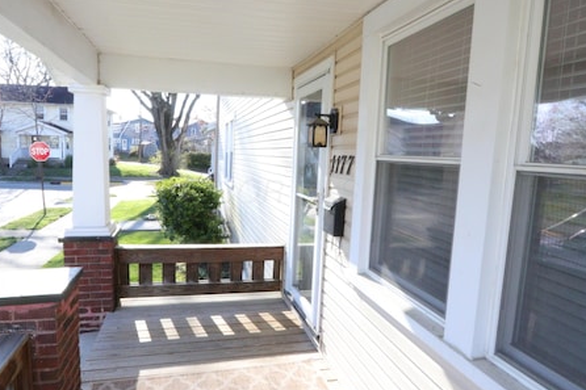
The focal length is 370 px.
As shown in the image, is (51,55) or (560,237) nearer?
(560,237)

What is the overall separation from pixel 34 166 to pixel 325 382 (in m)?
25.8

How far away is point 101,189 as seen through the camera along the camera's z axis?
3317 mm

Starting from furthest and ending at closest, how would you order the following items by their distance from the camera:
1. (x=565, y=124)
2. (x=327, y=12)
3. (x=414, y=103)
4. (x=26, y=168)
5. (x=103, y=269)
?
1. (x=26, y=168)
2. (x=103, y=269)
3. (x=327, y=12)
4. (x=414, y=103)
5. (x=565, y=124)

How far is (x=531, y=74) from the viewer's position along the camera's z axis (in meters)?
1.30

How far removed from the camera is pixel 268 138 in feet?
16.0

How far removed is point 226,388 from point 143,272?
5.36 feet

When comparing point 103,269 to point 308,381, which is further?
point 103,269

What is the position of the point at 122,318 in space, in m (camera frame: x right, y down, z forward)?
(-1.56, 1.13, 3.33)

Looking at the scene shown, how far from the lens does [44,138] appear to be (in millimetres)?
23603

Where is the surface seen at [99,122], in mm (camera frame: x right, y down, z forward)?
(-1744, -647, 3231)

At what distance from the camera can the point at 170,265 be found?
12.3 ft

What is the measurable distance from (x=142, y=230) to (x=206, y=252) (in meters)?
5.75

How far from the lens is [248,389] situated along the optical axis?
97.9 inches

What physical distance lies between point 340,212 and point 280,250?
1.53 m

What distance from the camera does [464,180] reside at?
150 cm

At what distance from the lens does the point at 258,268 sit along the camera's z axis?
414 centimetres

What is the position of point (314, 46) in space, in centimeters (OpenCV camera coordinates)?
(17, -120, 300)

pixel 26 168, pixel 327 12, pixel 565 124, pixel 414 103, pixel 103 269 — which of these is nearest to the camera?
pixel 565 124

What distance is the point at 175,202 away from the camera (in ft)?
20.3

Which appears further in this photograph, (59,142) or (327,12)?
(59,142)

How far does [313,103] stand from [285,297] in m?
2.01

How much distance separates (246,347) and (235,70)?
252 cm
